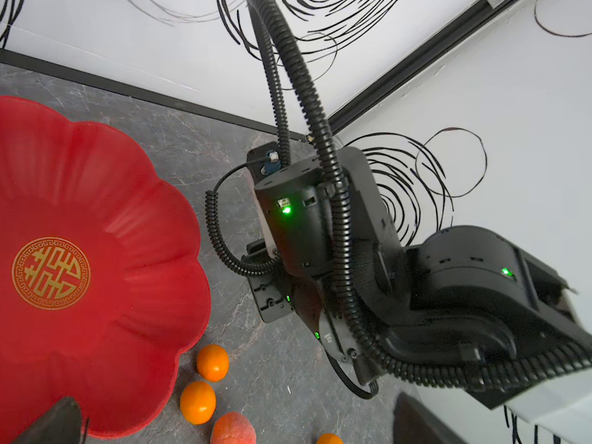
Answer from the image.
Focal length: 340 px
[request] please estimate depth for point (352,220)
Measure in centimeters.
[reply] 19.9cm
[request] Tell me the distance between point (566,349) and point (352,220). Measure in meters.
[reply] 0.105m
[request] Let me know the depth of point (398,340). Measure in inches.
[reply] 7.5in
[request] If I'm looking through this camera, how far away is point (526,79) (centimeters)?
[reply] 63.1cm
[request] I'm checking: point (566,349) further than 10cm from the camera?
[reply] yes
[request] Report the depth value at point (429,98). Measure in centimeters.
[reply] 70.9cm
